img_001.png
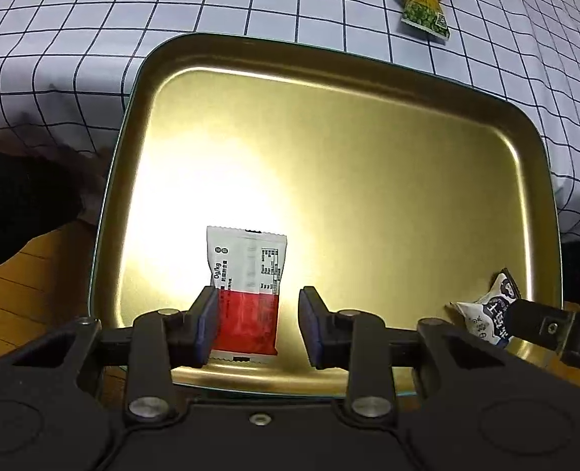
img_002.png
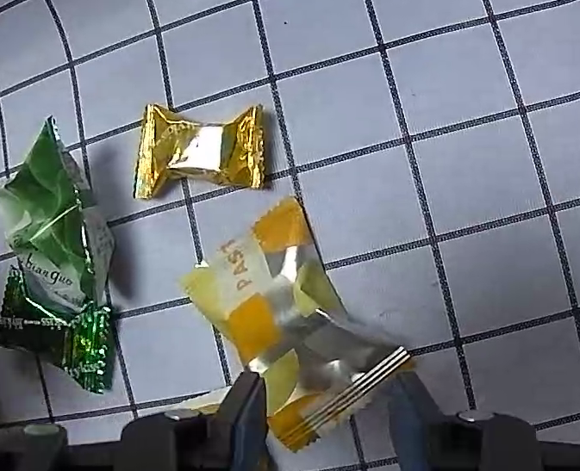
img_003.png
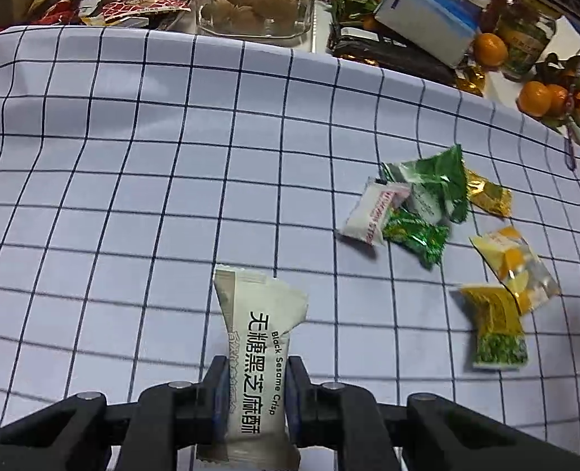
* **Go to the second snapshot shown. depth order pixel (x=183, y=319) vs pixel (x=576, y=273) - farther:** Pixel (x=183, y=319)
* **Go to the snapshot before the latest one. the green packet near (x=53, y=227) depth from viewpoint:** 218 mm
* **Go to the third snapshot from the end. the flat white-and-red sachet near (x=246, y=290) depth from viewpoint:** 214 mm
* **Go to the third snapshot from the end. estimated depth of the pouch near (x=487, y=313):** 222 mm
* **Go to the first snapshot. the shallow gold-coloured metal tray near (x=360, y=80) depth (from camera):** 255 mm
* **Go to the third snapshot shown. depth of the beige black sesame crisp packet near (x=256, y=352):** 140 mm
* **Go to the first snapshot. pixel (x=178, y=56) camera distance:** 228 mm
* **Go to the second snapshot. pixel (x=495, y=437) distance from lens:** 85 mm
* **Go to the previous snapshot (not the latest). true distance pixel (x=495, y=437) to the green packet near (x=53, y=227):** 178 mm
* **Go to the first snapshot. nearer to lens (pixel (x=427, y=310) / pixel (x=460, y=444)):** Pixel (x=460, y=444)
